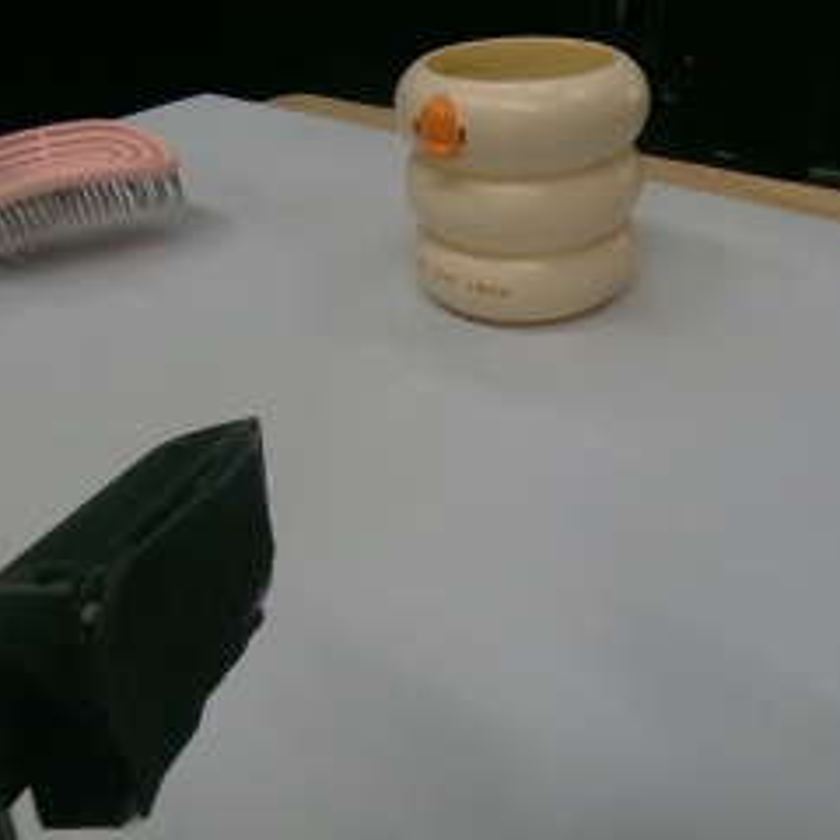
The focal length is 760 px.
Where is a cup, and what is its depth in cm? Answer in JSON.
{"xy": [526, 173], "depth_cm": 28.5}
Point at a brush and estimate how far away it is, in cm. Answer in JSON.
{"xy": [50, 173], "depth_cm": 37.7}
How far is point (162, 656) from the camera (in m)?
0.069
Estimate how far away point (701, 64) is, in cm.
193.5
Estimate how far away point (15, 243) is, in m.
0.396
